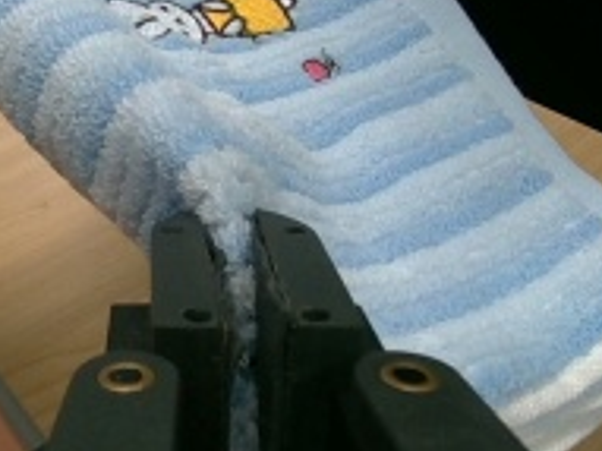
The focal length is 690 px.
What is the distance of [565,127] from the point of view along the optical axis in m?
0.485

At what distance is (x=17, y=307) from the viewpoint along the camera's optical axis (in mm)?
306

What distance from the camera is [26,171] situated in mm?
377

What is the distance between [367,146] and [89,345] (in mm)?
177

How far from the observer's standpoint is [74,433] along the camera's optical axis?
59mm

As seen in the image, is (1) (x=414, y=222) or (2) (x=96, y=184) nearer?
(2) (x=96, y=184)

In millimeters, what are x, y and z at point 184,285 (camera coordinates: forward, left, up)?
(86, 15, -8)

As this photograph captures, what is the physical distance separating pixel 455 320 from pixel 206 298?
0.294ft

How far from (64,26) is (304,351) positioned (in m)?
0.085

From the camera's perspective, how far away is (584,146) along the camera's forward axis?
0.471 metres

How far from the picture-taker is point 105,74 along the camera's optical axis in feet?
0.401

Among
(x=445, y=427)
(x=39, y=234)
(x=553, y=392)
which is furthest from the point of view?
(x=39, y=234)

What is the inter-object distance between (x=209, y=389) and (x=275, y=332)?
0.039 feet

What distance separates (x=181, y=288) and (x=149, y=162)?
0.040 metres

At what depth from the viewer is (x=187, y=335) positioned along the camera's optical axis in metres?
0.077

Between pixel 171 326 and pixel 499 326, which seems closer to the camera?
pixel 171 326

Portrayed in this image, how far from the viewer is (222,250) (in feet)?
0.354

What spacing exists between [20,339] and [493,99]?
0.218 meters

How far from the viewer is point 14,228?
34.2cm

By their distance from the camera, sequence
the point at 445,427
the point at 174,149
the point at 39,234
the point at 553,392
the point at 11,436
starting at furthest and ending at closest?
the point at 39,234 → the point at 11,436 → the point at 553,392 → the point at 174,149 → the point at 445,427

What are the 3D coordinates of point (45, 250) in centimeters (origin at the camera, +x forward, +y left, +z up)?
(33.5, 13.1, -1.3)

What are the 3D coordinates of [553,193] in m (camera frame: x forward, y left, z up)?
(0.187, -0.061, 0.008)

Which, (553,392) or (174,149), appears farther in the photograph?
(553,392)
